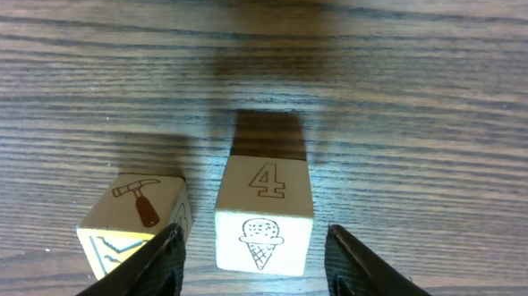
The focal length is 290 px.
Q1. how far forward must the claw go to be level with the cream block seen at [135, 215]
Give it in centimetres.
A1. About 0.9 centimetres.

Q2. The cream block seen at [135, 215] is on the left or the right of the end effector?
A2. Left.

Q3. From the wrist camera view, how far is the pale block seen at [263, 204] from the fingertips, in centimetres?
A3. About 1.4 centimetres.

